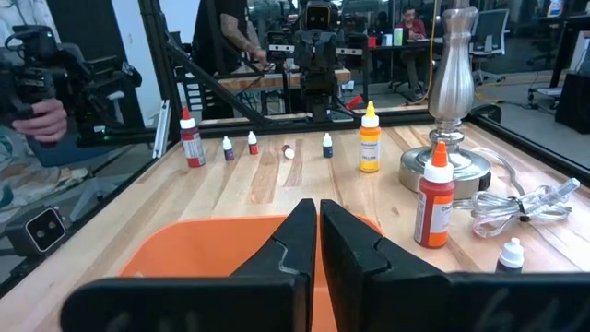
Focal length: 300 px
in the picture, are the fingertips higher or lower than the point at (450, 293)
higher

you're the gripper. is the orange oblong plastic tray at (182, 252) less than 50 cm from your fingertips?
yep

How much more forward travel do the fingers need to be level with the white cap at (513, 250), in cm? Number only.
12.7

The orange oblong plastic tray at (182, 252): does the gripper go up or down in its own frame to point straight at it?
down

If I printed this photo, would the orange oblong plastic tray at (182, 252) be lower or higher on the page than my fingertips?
lower

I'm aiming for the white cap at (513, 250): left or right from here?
right

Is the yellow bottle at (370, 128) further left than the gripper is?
nope

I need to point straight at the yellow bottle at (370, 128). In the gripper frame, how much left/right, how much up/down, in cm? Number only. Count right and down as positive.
(11.4, 6.1)

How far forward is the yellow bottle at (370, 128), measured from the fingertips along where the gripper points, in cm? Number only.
38.5

